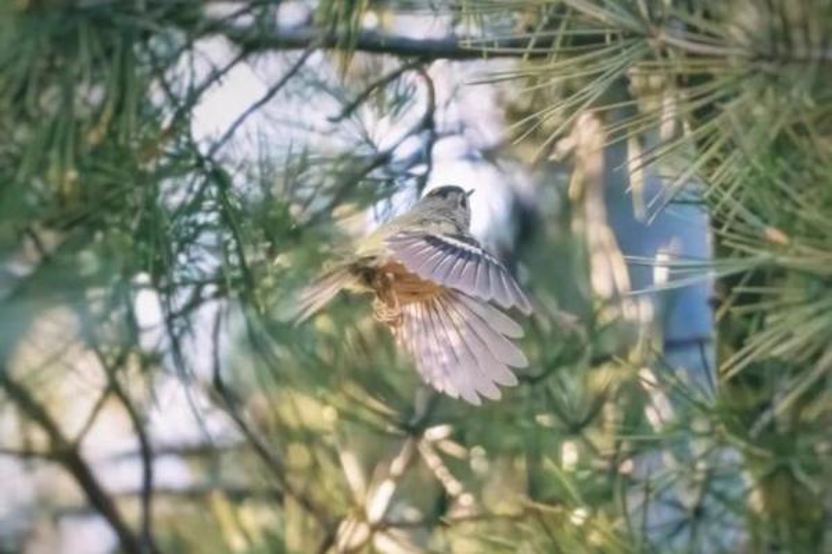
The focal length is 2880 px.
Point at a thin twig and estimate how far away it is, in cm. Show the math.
Location: (262, 100)
Edges: (207, 157), (315, 45)
Size in pixels = sqrt((315 - 207)^2 + (157 - 45)^2) = 156 px
Actual size: about 5.5 cm
Depth = focal length * actual size / size in pixels = 2880 * 5.5 / 156 = 101.5 cm
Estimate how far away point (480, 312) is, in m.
0.741
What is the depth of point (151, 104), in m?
1.045
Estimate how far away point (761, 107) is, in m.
0.845
